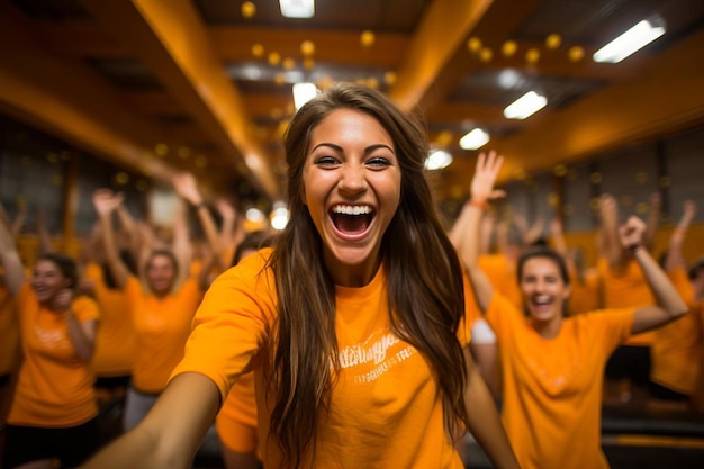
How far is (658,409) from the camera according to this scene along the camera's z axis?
3086 millimetres

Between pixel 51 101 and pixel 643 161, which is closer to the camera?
pixel 643 161

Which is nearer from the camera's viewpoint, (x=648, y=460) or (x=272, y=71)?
(x=648, y=460)

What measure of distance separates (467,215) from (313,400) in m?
1.17

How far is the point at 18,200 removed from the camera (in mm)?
4012

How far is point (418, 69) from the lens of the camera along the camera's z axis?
4.18 meters

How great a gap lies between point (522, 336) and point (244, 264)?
124 centimetres

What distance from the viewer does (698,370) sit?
265 cm

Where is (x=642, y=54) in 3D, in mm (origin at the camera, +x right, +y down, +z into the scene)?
(1564, -968, 2197)

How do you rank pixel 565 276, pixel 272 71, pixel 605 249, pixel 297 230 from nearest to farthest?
pixel 297 230, pixel 565 276, pixel 605 249, pixel 272 71

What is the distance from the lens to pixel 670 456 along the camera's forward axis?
269 centimetres

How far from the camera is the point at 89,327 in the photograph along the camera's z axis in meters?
2.17

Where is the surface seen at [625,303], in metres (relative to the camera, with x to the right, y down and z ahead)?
(2.21, 0.55, 3.30)

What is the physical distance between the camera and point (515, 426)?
1.54 m

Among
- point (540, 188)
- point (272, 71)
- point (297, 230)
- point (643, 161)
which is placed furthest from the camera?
point (540, 188)

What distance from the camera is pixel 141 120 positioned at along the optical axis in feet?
21.4

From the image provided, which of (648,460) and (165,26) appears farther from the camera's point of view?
(165,26)

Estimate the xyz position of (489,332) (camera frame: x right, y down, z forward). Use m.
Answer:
(0.82, 0.58, 2.42)

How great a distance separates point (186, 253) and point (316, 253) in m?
2.22

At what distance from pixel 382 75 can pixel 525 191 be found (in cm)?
484

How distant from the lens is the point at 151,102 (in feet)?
20.1

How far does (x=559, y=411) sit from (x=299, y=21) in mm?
3319

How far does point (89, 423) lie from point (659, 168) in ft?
12.5
